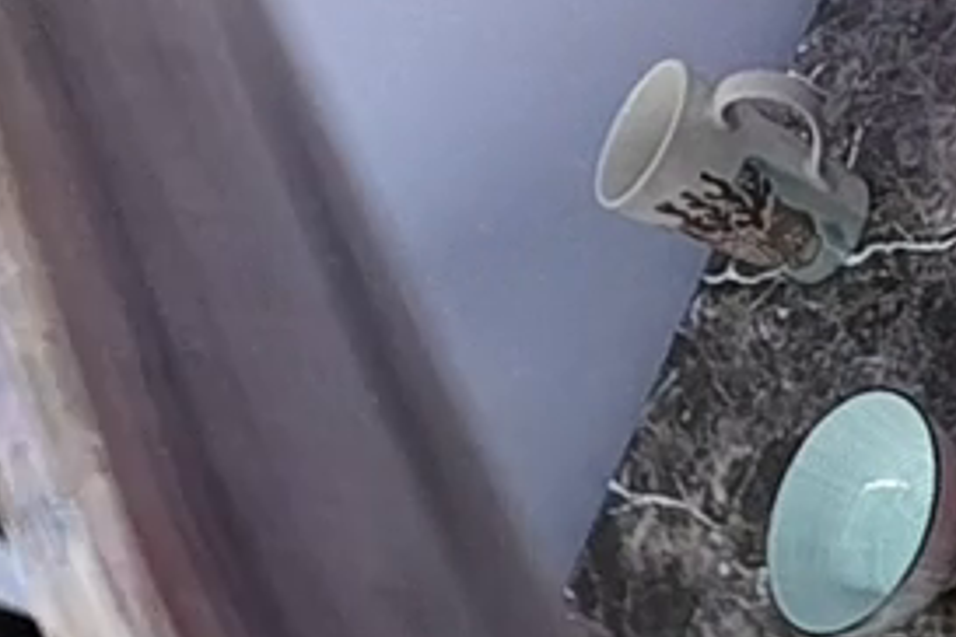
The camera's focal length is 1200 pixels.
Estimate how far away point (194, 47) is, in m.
0.073
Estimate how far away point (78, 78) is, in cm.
7.0
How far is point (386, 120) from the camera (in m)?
0.793
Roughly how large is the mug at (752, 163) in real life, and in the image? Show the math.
Actual size ≈ 15.5 cm
Edge pixels: (622, 110), (868, 211)
Apparent size = √((868 - 622)² + (211 - 110)²) = 266 px
